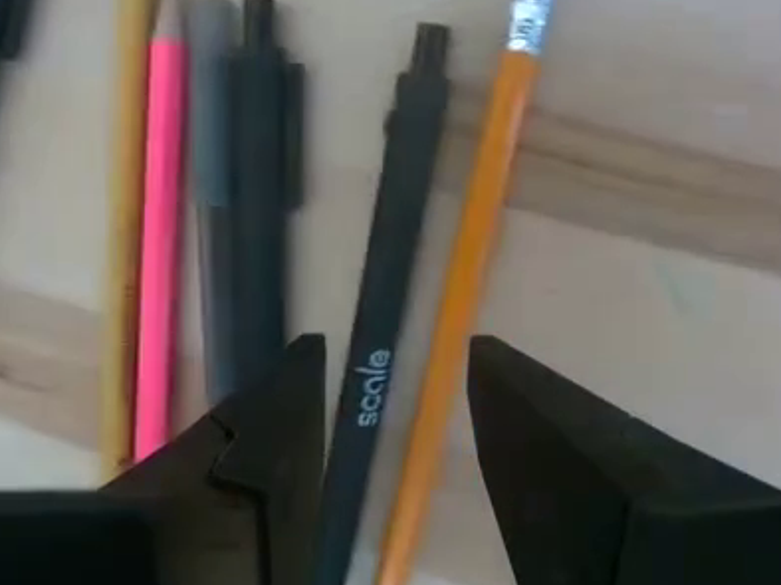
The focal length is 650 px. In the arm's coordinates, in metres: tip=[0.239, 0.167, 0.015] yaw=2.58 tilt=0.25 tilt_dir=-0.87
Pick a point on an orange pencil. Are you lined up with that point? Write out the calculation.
Orange pencil: at (464, 264)
Where the gripper would land: (422, 297)
Offset right in the picture ≈ 0.009 m
Offset up in the picture ≈ 0.009 m
Picture right, in the arm's axes = (cos(yaw), sin(yaw)) = (cos(2.58), sin(2.58)) = (-0.846, 0.533)
Picture up, in the arm's axes = (-sin(yaw), cos(yaw)) = (-0.533, -0.846)
Move = offset right × picture right + offset up × picture up = 0.009 × (-0.846, 0.533) + 0.009 × (-0.533, -0.846) = (-0.012, -0.003) m
Goal = tip + move = (0.239, 0.167) + (-0.012, -0.003) = (0.227, 0.164) m
Distance to move = √((-0.012)² + (-0.003)²) = 0.012 m
Lined up (within 0.02 m)? 0.012 < 0.02, so yes
